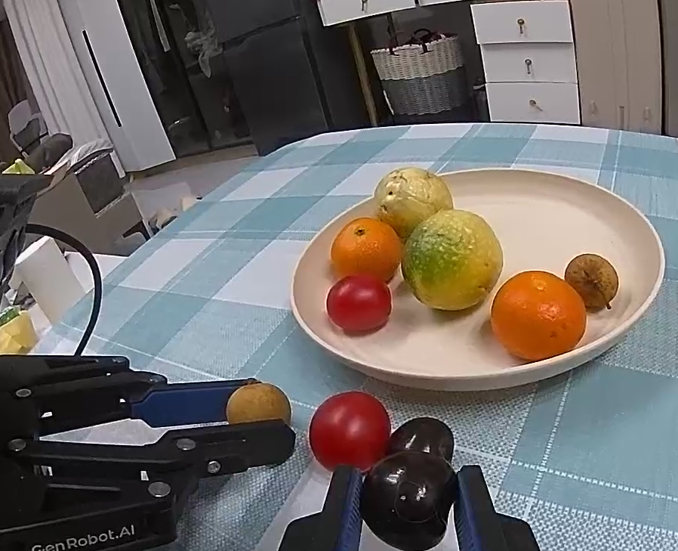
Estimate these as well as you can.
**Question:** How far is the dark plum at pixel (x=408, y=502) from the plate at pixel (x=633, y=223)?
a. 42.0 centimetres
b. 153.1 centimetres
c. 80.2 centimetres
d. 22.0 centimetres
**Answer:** d.

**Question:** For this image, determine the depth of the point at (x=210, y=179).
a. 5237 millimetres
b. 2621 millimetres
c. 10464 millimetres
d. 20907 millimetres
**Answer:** b.

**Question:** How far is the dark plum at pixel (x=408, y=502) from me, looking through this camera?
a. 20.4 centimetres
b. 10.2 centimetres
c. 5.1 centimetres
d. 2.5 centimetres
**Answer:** b.

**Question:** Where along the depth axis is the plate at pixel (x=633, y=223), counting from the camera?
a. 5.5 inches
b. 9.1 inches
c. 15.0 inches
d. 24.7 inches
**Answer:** b.

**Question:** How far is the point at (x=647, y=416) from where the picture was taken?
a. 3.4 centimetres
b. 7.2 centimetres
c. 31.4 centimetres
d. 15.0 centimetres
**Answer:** d.

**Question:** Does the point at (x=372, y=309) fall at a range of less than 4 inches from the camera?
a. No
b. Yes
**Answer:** a.

